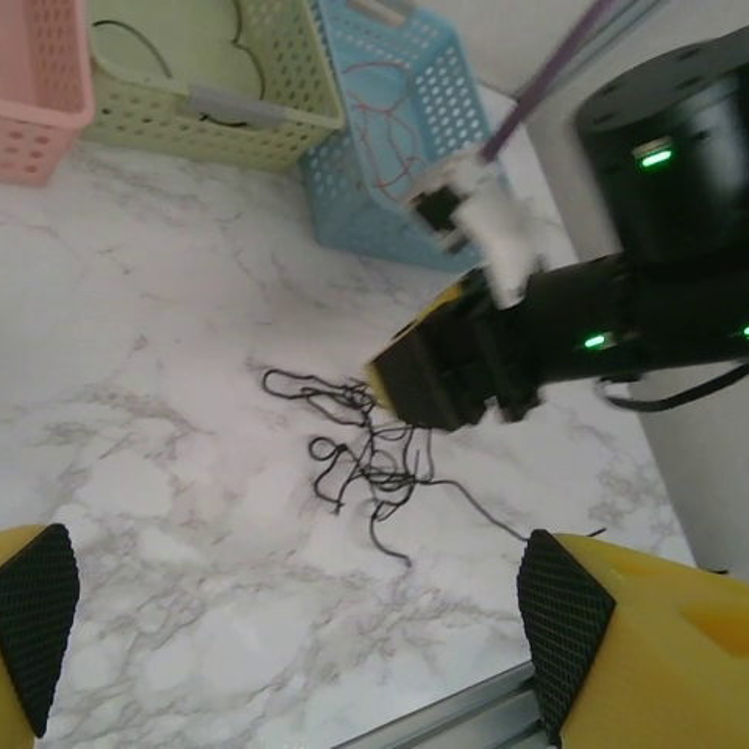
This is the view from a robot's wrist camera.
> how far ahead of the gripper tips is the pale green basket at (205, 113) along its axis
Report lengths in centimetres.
About 40.1 centimetres along the axis.
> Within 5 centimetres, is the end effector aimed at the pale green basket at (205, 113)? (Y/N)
N.
